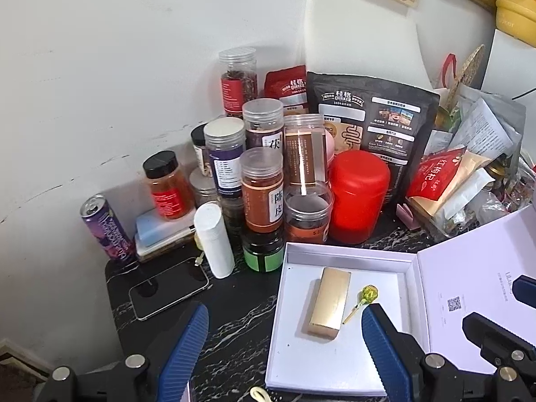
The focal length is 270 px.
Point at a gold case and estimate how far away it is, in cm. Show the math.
Location: (328, 309)
Endpoints: (315, 299), (344, 306)
Span in pixels = sqrt((344 - 315)^2 + (306 - 299)^2) = 30 px
Physical span ≈ 4.4 cm
Depth = focal length * physical span / span in pixels = 270 * 4.4 / 30 = 39.6 cm
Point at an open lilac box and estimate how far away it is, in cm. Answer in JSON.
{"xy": [342, 360], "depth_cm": 35.9}
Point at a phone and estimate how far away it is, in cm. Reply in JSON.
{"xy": [170, 293], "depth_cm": 43.0}
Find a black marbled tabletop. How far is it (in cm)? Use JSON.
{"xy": [234, 320], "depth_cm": 40.6}
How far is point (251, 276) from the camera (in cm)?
45.9
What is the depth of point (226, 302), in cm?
42.7
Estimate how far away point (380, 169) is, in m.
0.407
